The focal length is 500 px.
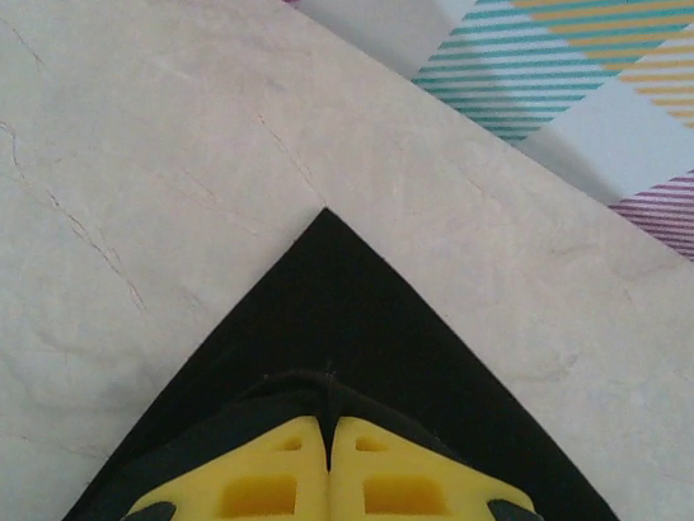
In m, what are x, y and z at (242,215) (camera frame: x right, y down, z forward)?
(-0.056, -0.024, 0.265)

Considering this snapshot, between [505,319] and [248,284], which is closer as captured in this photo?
[248,284]

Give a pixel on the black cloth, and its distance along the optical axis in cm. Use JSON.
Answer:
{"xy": [346, 297], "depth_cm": 27.5}

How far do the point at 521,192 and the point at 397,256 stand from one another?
0.109 metres

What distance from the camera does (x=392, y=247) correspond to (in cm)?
29.3

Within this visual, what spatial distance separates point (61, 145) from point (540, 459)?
311mm

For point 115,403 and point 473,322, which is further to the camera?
point 473,322

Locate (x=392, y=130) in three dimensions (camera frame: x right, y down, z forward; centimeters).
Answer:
(2.8, -8.1, 31.3)

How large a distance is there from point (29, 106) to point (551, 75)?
11.17 inches

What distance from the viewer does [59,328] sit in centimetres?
22.0

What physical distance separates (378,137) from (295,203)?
7.2 cm

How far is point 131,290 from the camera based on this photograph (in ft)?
0.772

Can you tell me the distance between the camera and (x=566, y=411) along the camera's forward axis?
30.9 cm

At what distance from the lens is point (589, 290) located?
1.115ft

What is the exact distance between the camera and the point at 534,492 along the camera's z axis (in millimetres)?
286

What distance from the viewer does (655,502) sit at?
1.040 feet

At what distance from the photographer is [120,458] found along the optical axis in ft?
0.706

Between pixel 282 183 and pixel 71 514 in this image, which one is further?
pixel 282 183
